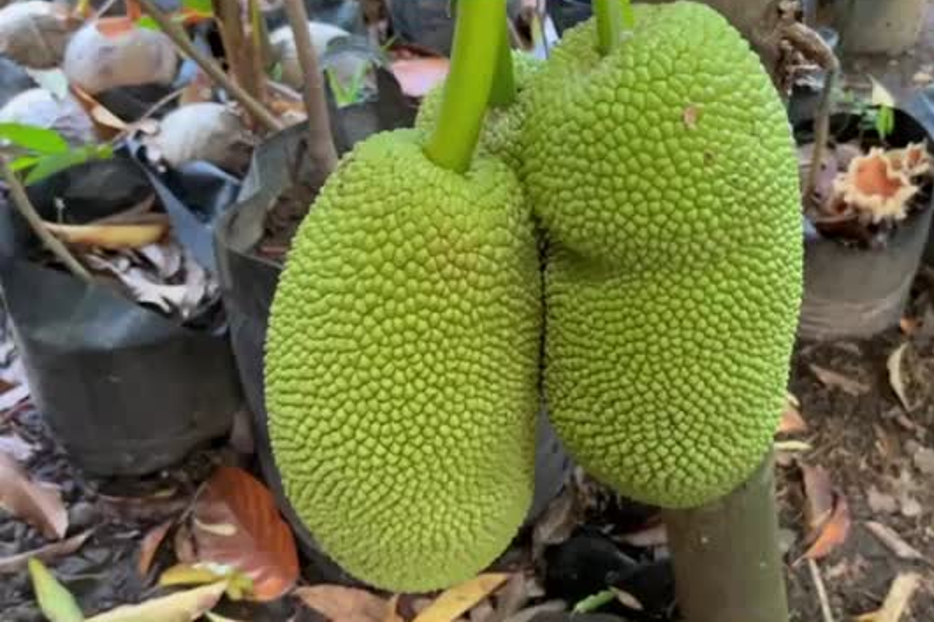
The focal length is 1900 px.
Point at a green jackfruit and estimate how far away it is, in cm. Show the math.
Location: (664, 252)
Edges: (653, 6), (678, 505)
Span in pixels = √((678 − 653)² + (505 − 6)²) = 500 px
Real span ≈ 28.3 cm
Depth = focal length × real span ÷ span in pixels = 1900 × 28.3 ÷ 500 = 107.5 cm
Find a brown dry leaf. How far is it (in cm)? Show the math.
Location: (245, 531)
Edges: (210, 478), (285, 591)
Span in pixels = √((285 − 210)² + (591 − 478)²) = 136 px
Real span ≈ 12.3 cm
Depth = focal length × real span ÷ span in pixels = 1900 × 12.3 ÷ 136 = 171.8 cm
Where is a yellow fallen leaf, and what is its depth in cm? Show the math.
Location: (108, 234)
Edges: (44, 225), (162, 236)
Span in pixels = √((162 − 44)² + (236 − 225)²) = 119 px
Real span ≈ 11.1 cm
Depth = focal length × real span ÷ span in pixels = 1900 × 11.1 ÷ 119 = 177.2 cm
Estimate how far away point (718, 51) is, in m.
1.045
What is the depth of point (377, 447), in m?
1.074
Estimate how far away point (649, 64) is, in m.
1.039
